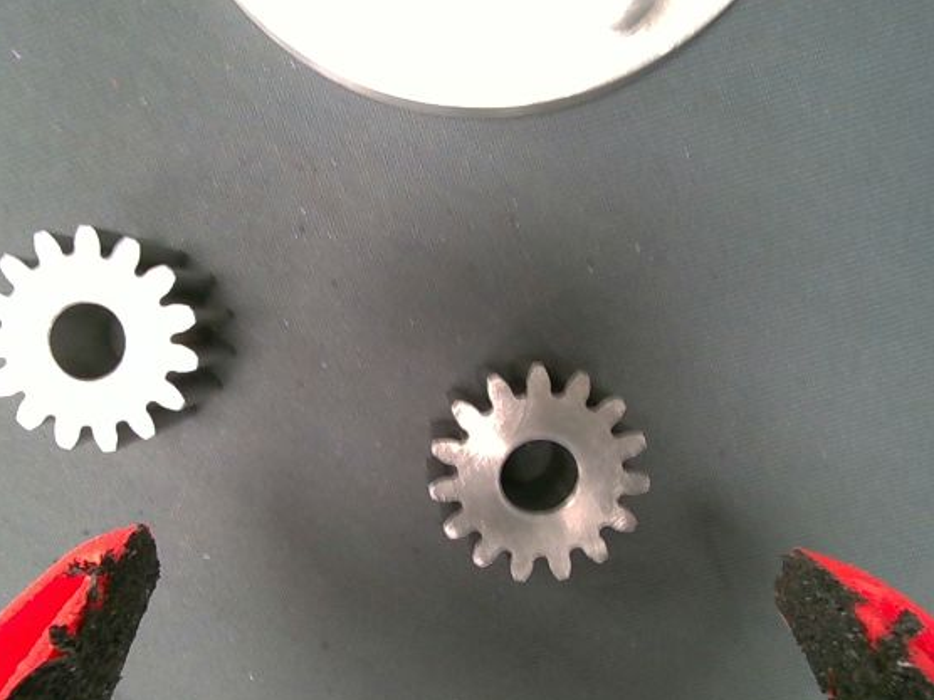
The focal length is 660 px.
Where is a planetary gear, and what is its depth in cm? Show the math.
Location: (560, 420)
Edges: (458, 401), (601, 529)
Span in pixels = √((601 - 458)² + (529 - 401)²) = 192 px
Real span ≈ 3.6 cm
Distance from the camera = focal length · real span / span in pixels = 660 · 3.6 / 192 = 12.4 cm
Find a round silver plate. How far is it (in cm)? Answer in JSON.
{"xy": [462, 54], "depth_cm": 12.6}
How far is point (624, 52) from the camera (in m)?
0.126
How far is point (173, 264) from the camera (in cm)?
13.3
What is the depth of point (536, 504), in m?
0.128
